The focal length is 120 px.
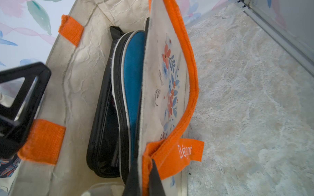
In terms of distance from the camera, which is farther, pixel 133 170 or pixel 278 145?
pixel 278 145

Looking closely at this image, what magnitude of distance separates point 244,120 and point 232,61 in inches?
5.94

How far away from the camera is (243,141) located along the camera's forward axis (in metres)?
0.26

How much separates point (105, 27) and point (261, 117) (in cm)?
35.9

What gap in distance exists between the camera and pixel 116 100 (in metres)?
0.15

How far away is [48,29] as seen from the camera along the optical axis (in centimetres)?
31.8

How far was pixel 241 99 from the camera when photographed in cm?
28.7

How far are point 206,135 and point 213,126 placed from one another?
0.03 m

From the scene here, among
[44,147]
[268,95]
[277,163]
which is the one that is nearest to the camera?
[44,147]

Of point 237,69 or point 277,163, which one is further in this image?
point 237,69

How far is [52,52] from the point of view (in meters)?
0.15

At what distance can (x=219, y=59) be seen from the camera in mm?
346

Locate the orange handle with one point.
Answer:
[170, 152]

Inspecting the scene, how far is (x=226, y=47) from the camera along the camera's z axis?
0.35 metres

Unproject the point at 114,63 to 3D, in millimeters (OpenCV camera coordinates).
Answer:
(-58, -44, 153)

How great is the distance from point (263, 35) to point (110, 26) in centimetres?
38.2

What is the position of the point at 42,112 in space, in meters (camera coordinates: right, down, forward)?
(-0.128, 0.015, 0.120)

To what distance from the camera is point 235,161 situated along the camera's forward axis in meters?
0.25
